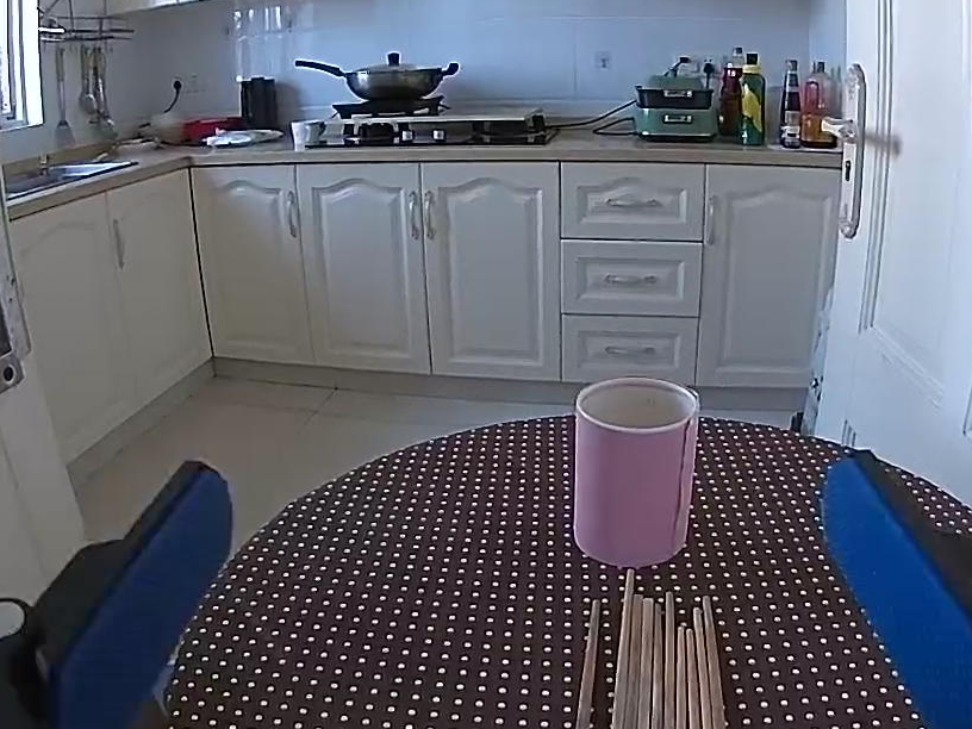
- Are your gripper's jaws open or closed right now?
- My gripper is open, with its two blue jaws spread wide apart.
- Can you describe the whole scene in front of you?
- I'm looking over a round table covered with a dark dotted cloth, where a pink cup stands near a group of thin wooden sticks. Behind it is a kitchen with white cabinets, and the counter holds a stove with a lidded pan on it and some bottles. A white door stands open on the right.
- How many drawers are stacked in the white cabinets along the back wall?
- There are three drawers in the stack.
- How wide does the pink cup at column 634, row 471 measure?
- 3.1 inches
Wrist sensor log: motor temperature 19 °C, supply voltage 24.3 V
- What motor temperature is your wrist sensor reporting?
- My wrist sensor reports a motor temperature of 19 °C.
